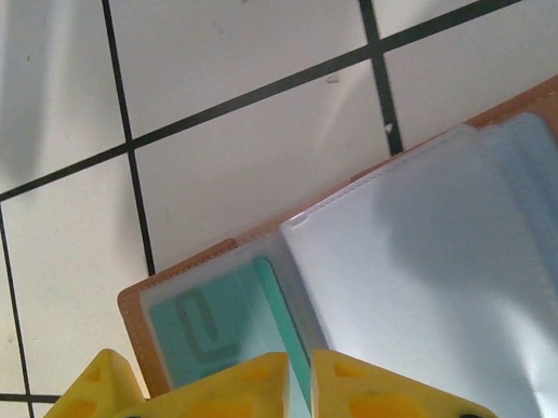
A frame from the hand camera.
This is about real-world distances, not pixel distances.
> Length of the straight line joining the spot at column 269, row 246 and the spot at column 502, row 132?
2.8 inches or so.
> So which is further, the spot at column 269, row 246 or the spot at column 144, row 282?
It's the spot at column 144, row 282.
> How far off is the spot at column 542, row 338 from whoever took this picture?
Estimated at 3.8 inches.
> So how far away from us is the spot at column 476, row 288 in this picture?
4.1 inches or so.
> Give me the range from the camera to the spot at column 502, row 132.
Maybe 4.0 inches.
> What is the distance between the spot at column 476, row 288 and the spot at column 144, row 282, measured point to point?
~4.6 inches
